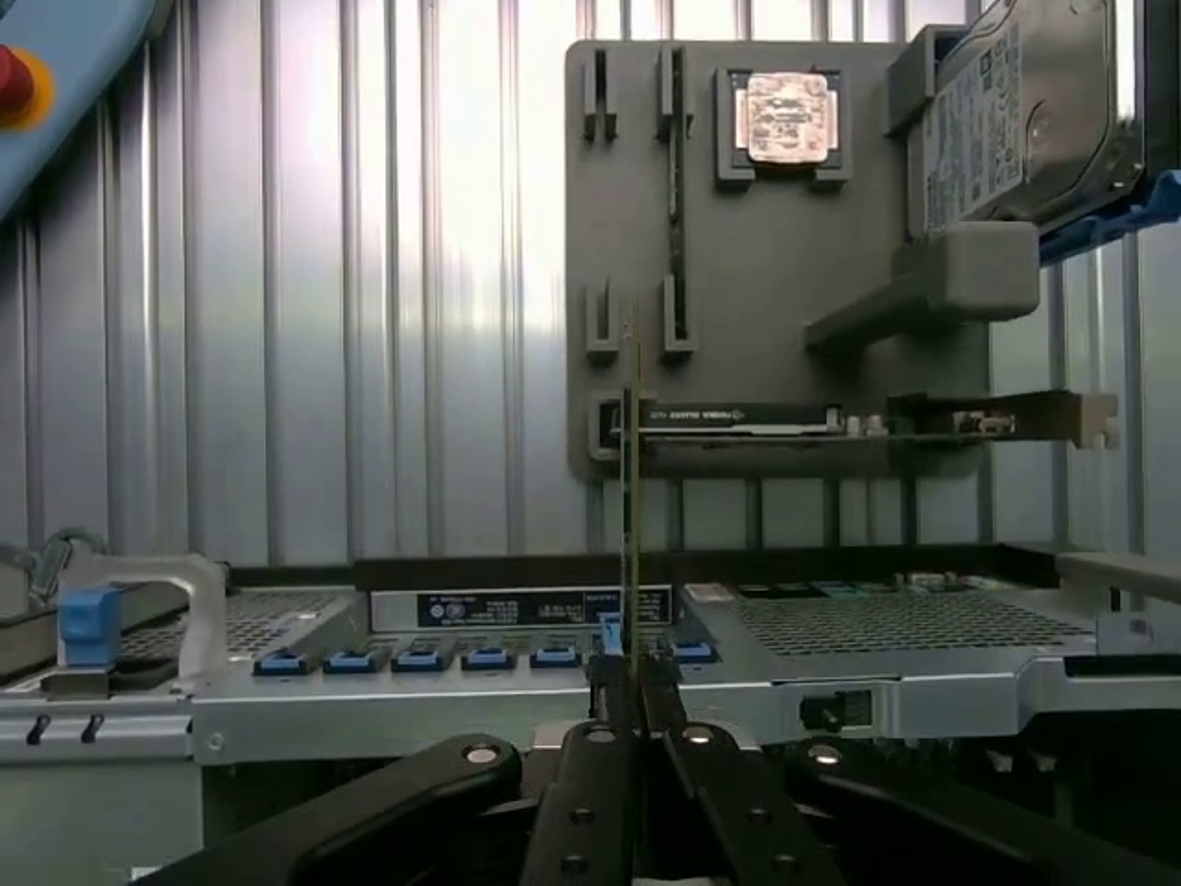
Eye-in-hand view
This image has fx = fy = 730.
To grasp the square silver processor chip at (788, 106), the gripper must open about 4.3 centimeters.
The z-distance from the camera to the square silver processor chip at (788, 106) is 34.4 centimeters.
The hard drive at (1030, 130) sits 25.8 centimeters from the camera.
